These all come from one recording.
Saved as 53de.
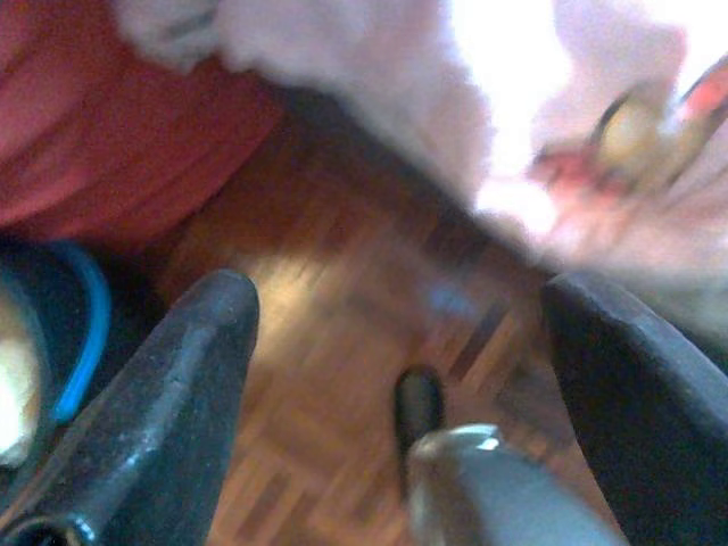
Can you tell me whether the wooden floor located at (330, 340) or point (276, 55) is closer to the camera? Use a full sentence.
In the comparison between the wooden floor located at (330, 340) and point (276, 55), the closer to the camera is point (276, 55).
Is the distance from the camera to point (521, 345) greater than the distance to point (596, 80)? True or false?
true
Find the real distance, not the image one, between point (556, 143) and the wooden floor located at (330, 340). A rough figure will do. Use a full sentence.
The Euclidean distance from point (556, 143) to the wooden floor located at (330, 340) measures 0.46m.
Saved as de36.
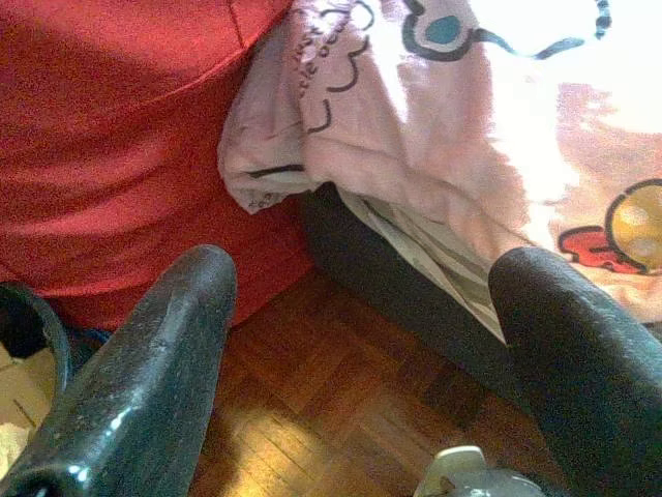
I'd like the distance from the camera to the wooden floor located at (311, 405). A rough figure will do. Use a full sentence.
The wooden floor located at (311, 405) lies at roughly 0.59m from the camera.
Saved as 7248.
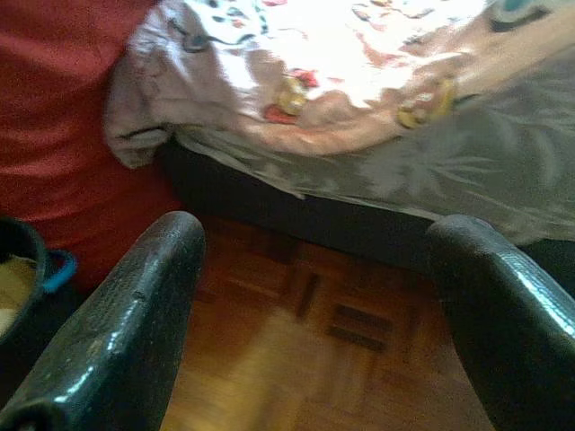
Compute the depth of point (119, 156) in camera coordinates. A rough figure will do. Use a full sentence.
Measured from the camera, point (119, 156) is 0.73m away.
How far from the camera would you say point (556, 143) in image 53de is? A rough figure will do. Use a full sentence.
The estimated depth of point (556, 143) in image 53de from the camera is 0.20m.
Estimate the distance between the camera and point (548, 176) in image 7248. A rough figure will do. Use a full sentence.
Point (548, 176) in image 7248 appears at a camera distance of 0.48m.
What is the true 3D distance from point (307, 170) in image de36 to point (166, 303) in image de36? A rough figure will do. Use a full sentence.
The 3D distance between point (307, 170) in image de36 and point (166, 303) in image de36 comes to 0.30m.
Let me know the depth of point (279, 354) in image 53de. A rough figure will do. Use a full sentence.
The distance from the camera to point (279, 354) in image 53de comes out to 0.62m.
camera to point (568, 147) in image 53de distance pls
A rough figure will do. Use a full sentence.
Measured from the camera, point (568, 147) in image 53de is 0.20m away.
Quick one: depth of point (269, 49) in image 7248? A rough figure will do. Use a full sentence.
Point (269, 49) in image 7248 has a depth from the camera of 0.54m.
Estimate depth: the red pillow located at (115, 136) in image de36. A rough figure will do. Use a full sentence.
The distance between the lens and the red pillow located at (115, 136) in image de36 is 0.33m.
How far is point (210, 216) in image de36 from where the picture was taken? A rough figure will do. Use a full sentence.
The camera sees point (210, 216) in image de36 at a depth of 0.50m.
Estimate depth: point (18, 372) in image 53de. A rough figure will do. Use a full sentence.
Point (18, 372) in image 53de sits 0.37m from the camera.
